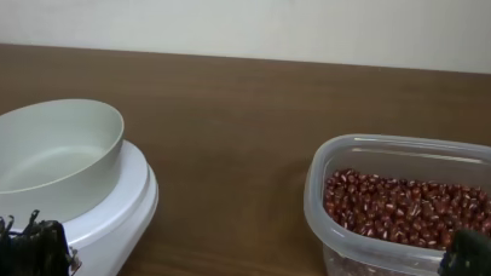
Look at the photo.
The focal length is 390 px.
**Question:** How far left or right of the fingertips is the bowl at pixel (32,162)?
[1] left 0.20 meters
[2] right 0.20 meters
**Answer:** 1

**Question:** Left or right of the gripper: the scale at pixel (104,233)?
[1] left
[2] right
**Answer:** 1

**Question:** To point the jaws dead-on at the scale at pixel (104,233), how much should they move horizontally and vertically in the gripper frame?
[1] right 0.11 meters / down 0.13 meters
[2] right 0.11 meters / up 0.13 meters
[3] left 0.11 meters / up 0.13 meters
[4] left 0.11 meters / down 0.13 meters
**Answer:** 4

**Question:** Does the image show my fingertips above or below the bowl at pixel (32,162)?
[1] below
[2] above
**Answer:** 1

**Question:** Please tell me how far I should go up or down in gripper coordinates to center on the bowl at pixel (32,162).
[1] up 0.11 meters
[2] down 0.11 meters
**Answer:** 2

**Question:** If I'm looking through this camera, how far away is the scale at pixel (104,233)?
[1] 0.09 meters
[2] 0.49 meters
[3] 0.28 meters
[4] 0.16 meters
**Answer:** 3

